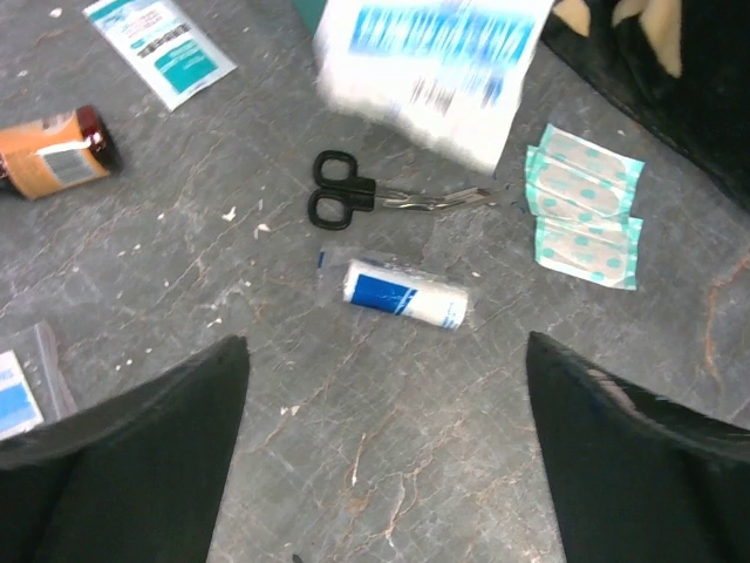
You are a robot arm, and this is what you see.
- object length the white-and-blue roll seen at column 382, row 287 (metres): 0.085
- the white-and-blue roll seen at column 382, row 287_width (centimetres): 2.8
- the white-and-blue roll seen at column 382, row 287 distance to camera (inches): 13.2
